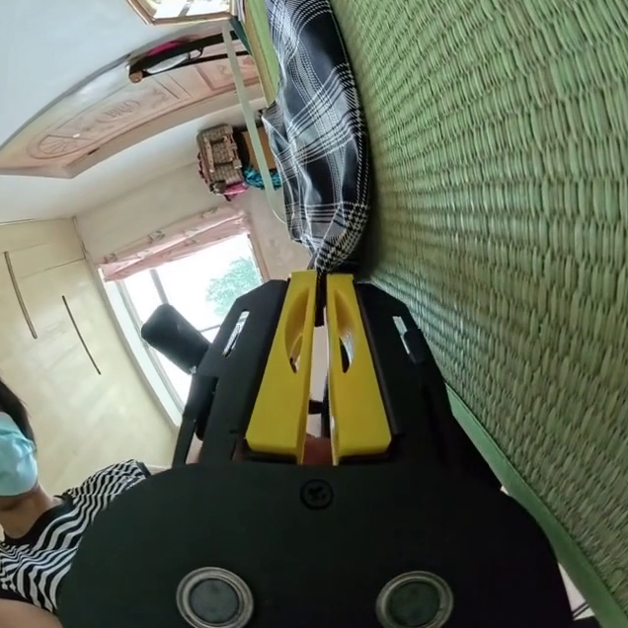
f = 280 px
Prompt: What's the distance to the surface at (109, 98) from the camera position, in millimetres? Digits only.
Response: 891

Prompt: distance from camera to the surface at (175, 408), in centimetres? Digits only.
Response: 390.4

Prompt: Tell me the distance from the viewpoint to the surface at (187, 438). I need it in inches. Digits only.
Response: 2.5

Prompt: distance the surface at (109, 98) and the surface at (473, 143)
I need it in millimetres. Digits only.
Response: 1721

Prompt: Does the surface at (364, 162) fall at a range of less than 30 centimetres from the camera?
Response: Yes

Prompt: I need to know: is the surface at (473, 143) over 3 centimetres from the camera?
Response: Yes

